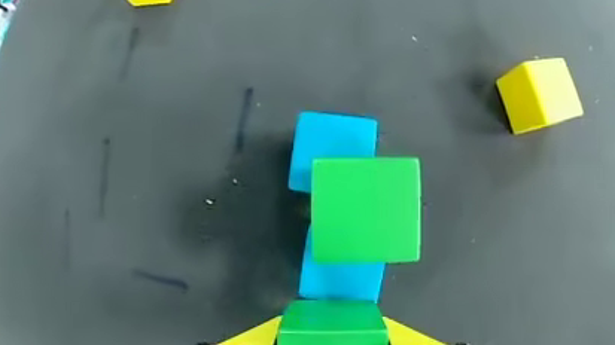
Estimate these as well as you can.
**Question:** In Hebrew reading order, which of the yellow cube at <536, 91> or the green cube at <365, 200> would be read last?
**Answer:** the green cube

**Question:** Moving the yellow cube at <536, 91> only sideways to close the gap with the green cube at <365, 200>, does it go left or right?
**Answer:** left

**Question:** If you scatter-plot the objects' pixel coordinates on matplotlib's default y-up axes without inverting them, which of the green cube at <365, 200> or the yellow cube at <536, 91> is plotted lower?
**Answer:** the yellow cube

**Question:** If pixel rows were numbered from the bottom of the photo upward, which of the green cube at <365, 200> or the yellow cube at <536, 91> would sit on a higher-numbered row?
**Answer:** the yellow cube

